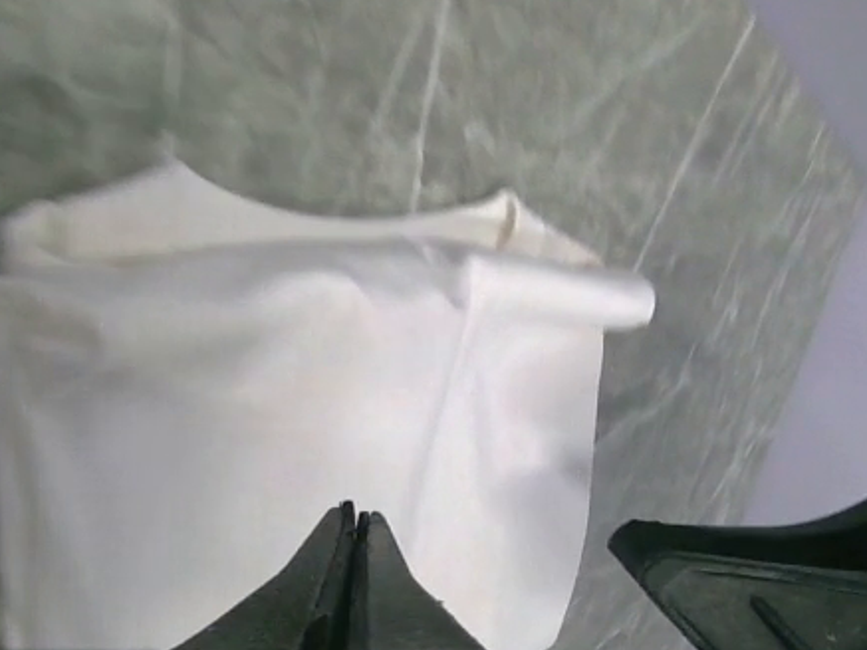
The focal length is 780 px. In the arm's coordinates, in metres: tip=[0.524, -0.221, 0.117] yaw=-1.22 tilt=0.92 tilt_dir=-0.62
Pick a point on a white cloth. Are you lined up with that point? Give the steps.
White cloth: pixel (207, 365)
Spot straight below the gripper: (125, 408)
Error right in the image ≈ 0.024 m
Error up in the image ≈ 0.007 m
Image right, in the arm's axes = (cos(yaw), sin(yaw)) = (cos(-1.22), sin(-1.22)) = (0.344, -0.939)
Image up, in the arm's axes = (-sin(yaw), cos(yaw)) = (0.939, 0.344)
Move = error right × image right + error up × image up = 0.024 × (0.344, -0.939) + 0.007 × (0.939, 0.344) = (0.015, -0.020) m
Target = tip + move = (0.524, -0.221) + (0.015, -0.020) = (0.539, -0.241) m
Length of the move = √(0.015² + (-0.020)²) = 0.025 m
Lined up (within 0.02 m)? 0.025 ≥ 0.02, so no
